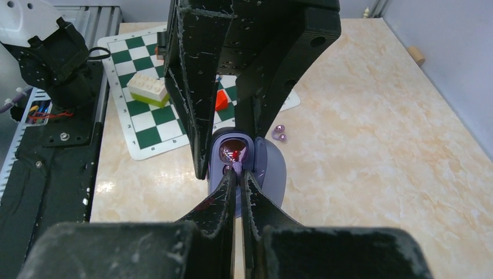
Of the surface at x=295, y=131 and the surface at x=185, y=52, the surface at x=185, y=52 is higher.
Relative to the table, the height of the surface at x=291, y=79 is 27.4 cm.
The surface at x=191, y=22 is 31.5 cm above the table.
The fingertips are 23.9 cm off the table.
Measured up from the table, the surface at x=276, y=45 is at 29.0 cm.
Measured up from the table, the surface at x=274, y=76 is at 27.8 cm.
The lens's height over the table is 37.5 cm.
